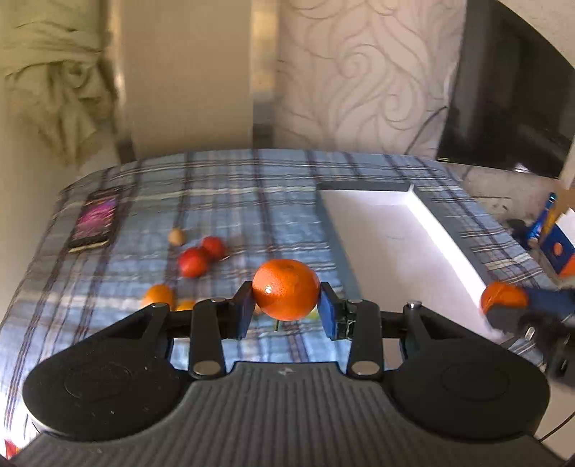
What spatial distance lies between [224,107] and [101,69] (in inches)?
12.16

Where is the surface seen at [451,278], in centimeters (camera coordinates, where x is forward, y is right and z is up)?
(29.7, 21.3, -6.9)

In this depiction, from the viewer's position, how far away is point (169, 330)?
0.270ft

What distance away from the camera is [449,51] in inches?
20.70

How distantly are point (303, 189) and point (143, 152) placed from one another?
40.4 cm

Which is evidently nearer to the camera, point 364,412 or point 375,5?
point 364,412

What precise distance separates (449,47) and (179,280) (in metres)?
0.83

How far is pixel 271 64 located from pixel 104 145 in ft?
1.40

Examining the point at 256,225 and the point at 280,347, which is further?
the point at 256,225

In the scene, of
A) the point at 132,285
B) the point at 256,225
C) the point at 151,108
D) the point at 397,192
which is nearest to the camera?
the point at 132,285

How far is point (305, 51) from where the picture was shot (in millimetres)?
519

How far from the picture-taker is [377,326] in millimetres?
80

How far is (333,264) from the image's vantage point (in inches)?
12.53

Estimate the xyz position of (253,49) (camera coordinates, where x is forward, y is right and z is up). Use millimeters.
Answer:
(457, -68, 358)

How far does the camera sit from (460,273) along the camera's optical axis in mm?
296

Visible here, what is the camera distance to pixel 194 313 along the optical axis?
8.8cm

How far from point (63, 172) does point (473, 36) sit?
1.04 meters

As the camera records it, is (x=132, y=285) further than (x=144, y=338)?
Yes

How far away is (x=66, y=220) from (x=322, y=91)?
61.5 centimetres

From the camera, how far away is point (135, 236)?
13.28 inches

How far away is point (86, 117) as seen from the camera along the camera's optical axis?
0.41 m

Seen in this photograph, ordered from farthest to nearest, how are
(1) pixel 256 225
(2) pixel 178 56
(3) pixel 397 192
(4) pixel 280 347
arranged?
(2) pixel 178 56 > (3) pixel 397 192 > (1) pixel 256 225 > (4) pixel 280 347

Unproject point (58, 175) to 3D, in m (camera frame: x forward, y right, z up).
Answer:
(0.441, -0.523, 0.116)
